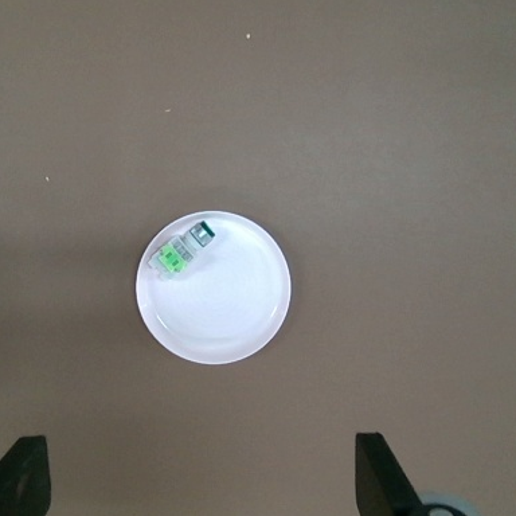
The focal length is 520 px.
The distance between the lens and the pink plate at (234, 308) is 63.6 centimetres.
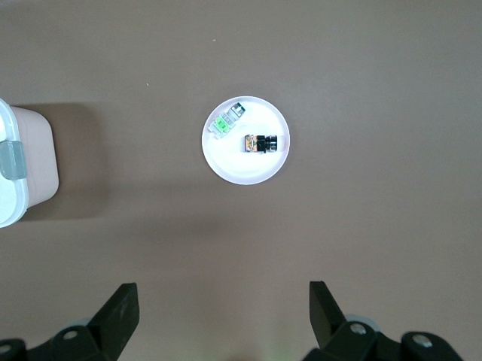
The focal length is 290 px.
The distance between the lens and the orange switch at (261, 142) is 61.2 centimetres.
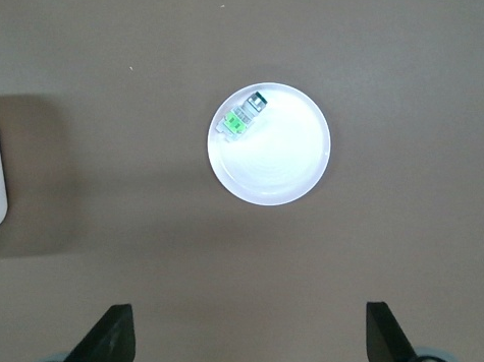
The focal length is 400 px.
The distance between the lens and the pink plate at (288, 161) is 60.6 centimetres.
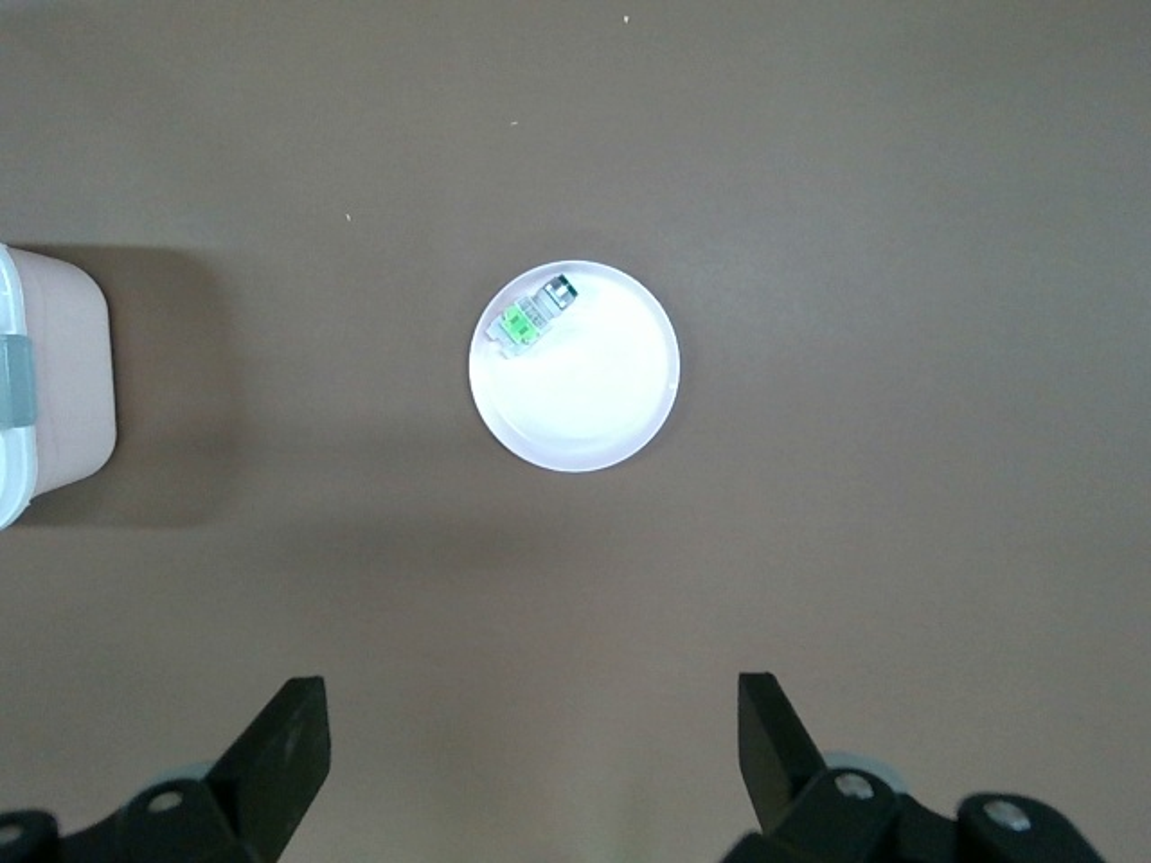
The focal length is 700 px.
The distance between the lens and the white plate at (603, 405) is 62.6 centimetres.
